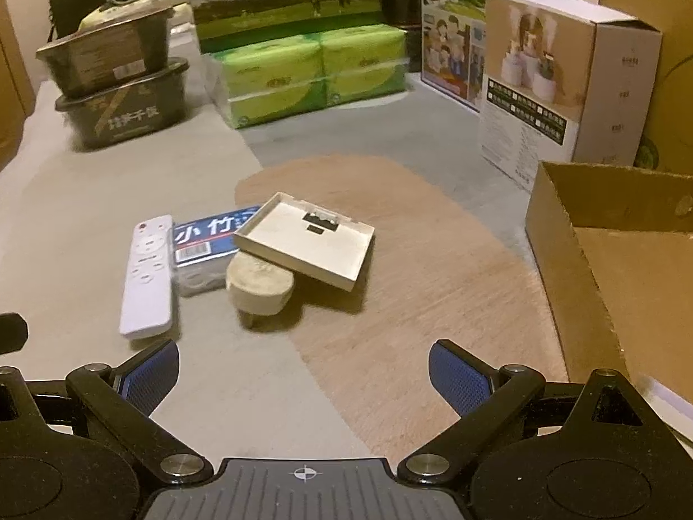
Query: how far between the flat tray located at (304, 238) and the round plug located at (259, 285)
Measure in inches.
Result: About 2.5in
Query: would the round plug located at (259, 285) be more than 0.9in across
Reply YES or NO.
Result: YES
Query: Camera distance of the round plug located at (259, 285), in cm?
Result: About 26.1cm
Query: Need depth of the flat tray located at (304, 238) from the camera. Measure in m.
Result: About 0.309m
